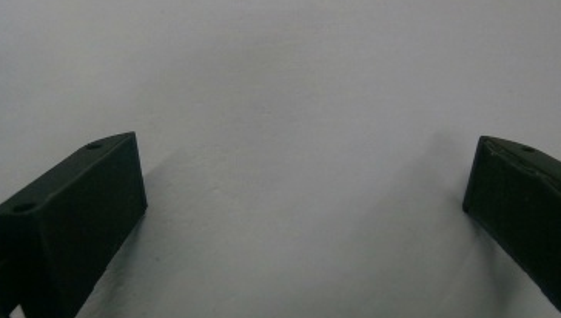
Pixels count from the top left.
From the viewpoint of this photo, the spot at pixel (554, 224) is 61 millimeters away.
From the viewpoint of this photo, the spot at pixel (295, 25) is 127 millimeters away.
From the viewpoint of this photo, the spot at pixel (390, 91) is 115 millimeters away.
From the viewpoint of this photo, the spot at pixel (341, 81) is 117 millimeters away.
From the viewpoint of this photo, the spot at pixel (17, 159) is 103 millimeters away.
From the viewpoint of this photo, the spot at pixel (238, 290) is 89 millimeters away.
